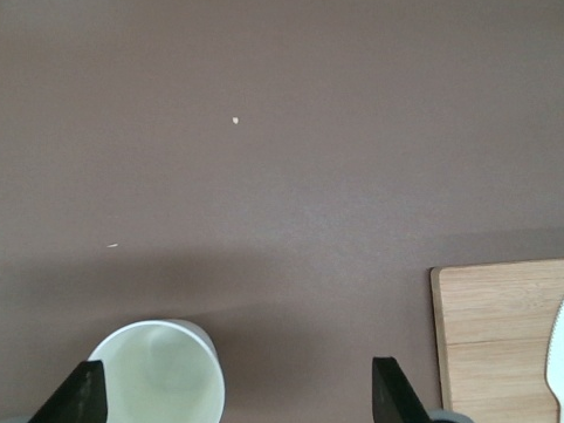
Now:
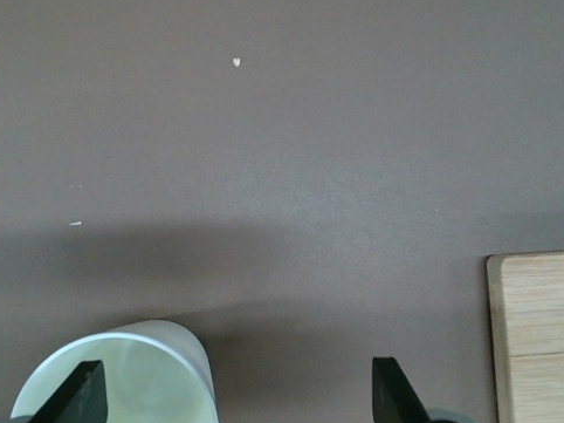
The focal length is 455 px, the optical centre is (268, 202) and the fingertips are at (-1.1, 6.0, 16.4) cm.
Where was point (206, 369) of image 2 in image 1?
[215, 352]
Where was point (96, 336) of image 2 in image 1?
[135, 324]
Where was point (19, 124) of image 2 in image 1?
[68, 170]
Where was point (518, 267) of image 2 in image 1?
[452, 276]
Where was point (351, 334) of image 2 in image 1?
[326, 329]
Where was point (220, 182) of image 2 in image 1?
[223, 212]
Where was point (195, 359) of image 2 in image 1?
[209, 341]
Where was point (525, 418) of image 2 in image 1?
[460, 392]
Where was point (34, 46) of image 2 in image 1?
[79, 110]
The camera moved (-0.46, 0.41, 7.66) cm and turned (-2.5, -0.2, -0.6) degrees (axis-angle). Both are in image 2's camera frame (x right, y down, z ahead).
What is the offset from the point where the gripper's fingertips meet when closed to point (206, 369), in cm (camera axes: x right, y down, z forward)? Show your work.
In image 1: (215, 352)
Lens distortion: small
Corrected for the turn = (215, 352) rotated by (2.5, 0.2, 0.6) degrees = (216, 330)
Shift in y = 330 - 369 = -39 px
Pixels from centre = 330 - 202 = 128 px
Depth = (focal length × move down - pixels from centre × move ahead) / shift = (455 × 0.41 - 128 × 7.66) / (-39) = (186.55 - 980.48) / (-39) = -793.93 / (-39) = 20.4 cm
Right of the camera = (x - centre x) × depth / focal length = (206 - 268) × 20.4 / 455 = -2.8 cm
Down from the camera = (y - centre y) × depth / focal length = (369 - 202) × 20.4 / 455 = 7.5 cm
From the fingertips = (right, down, depth) - fingertips = (-2.8, 7.5, 20.4) - (-1.1, 6.0, 16.4) = (-1.7, 1.5, 4.0) cm
If I closed now, would that point be between the fingertips? no
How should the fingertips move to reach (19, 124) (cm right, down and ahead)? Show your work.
In image 1: (68, 170)
Lens distortion: small
Corrected for the turn = (68, 170) rotated by (2.5, 0.2, 0.6) degrees = (70, 148)
Shift in x = 70 - 19 = 51 px
Pixels from centre = 70 - 268 = -198 px
Depth = (focal length × move right - pixels from centre × move ahead) / shift = (455 × (-0.46) - (-198) × 7.66) / 51 = (-209.3 - (-1516.68)) / 51 = 1307.38 / 51 = 25.6 cm
Right of the camera = (x - centre x) × depth / focal length = (19 - 268) × 25.6 / 455 = -14.0 cm
Down from the camera = (y - centre y) × depth / focal length = (124 - 202) × 25.6 / 455 = -4.4 cm
From the fingertips = (right, down, depth) - fingertips = (-14.0, -4.4, 25.6) - (-1.1, 6.0, 16.4) = (-12.9, -10.4, 9.2) cm
If I closed now, would that point be between the fingertips? no
